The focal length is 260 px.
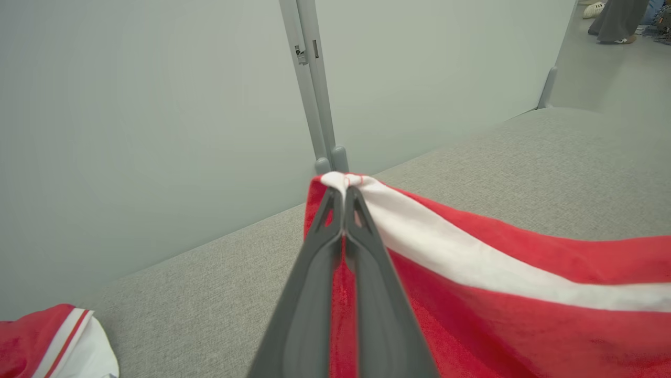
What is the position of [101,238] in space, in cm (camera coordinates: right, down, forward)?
(-45.4, 11.1, 48.2)

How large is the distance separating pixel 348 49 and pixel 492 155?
0.35 meters

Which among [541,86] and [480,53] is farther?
[541,86]

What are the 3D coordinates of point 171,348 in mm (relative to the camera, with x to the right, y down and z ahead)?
(-136, 140, 208)

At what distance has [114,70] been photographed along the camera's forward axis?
1.215 feet

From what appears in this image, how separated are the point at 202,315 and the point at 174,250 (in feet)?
1.36

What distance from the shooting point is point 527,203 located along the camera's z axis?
0.28 m

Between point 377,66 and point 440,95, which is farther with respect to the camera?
point 440,95

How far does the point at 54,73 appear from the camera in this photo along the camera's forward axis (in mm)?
339

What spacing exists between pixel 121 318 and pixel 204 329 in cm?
9.4

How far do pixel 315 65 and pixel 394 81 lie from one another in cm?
21.5

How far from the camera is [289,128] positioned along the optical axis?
21.68 inches

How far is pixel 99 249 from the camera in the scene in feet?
1.61

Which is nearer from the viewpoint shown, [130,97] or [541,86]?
[130,97]

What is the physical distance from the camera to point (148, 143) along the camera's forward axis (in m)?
0.44

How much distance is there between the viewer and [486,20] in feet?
2.16

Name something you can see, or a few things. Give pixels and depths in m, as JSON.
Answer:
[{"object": "post", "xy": [311, 78], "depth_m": 0.530}]

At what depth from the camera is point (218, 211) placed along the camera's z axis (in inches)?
22.51
